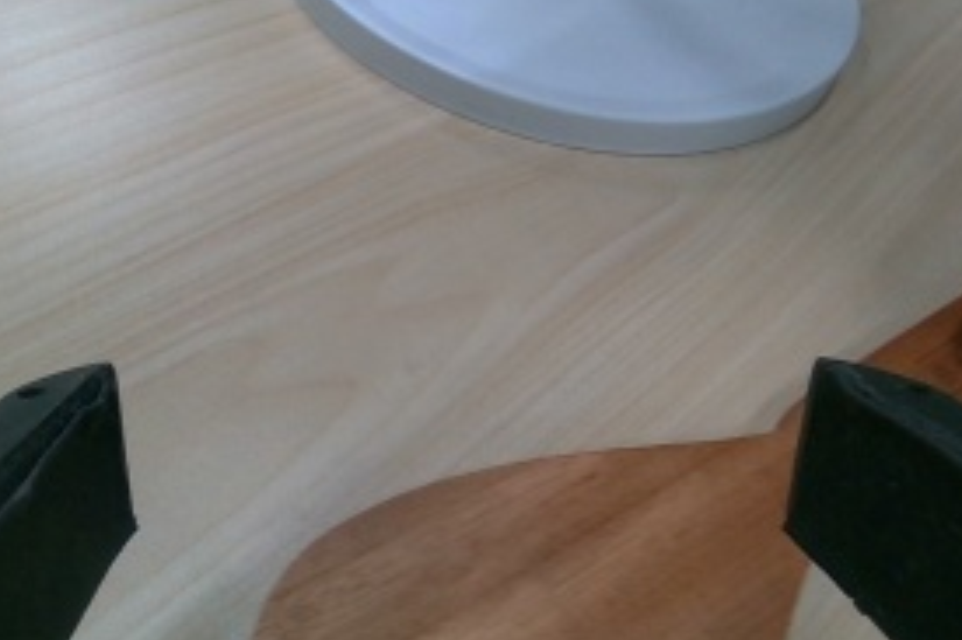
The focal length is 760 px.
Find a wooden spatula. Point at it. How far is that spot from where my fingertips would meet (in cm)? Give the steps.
Where the fingertips would meet: pixel (450, 397), depth ≈ 11.4 cm
Wooden spatula: pixel (529, 617), depth ≈ 13.1 cm
Ahead = object depth − fingertip depth = 13.1 − 11.4 = 1.7 cm
Right of the fingertips ≈ 1.5 cm
Down from the fingertips ≈ 3.9 cm
Total distance = √(ahead² + right² + down²) = √(1.7² + 1.5² + 3.9²) = 4.5 cm
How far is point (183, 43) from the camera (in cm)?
22.3
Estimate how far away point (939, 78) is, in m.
0.264
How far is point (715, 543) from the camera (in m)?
0.153
